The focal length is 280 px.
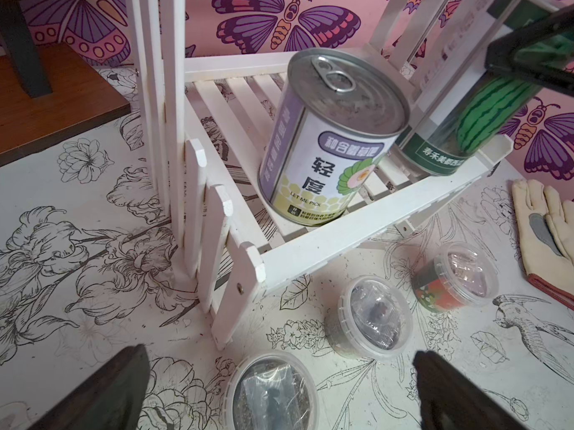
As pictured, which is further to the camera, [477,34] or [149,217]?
[149,217]

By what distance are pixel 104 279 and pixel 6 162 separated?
17.1 centimetres

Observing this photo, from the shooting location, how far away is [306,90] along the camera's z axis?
148mm

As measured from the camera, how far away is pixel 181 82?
157mm

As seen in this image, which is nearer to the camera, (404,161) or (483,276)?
(404,161)

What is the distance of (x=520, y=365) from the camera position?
1.158 feet

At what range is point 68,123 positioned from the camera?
327 millimetres

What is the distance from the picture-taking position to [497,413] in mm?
67

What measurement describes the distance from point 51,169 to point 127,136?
9.1 cm

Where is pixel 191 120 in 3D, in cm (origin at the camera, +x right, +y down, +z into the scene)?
(-7.8, -7.2, 22.6)

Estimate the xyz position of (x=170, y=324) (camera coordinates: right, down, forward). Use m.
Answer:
(-0.110, 0.096, 0.266)

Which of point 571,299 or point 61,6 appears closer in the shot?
point 61,6

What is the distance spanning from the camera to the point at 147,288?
0.276 metres

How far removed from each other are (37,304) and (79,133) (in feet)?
0.647

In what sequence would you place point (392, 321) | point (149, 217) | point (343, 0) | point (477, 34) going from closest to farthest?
point (477, 34) < point (392, 321) < point (149, 217) < point (343, 0)

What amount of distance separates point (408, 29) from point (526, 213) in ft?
1.267

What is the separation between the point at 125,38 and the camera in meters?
0.417

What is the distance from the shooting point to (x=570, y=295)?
1.379 ft

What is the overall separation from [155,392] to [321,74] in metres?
0.263

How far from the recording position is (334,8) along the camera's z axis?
560 mm

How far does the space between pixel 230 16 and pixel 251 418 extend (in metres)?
0.530

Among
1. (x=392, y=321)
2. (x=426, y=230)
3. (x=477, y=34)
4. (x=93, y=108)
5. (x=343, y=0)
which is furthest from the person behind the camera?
(x=343, y=0)

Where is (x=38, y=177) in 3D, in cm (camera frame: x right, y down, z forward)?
(-27.1, -3.9, 30.0)
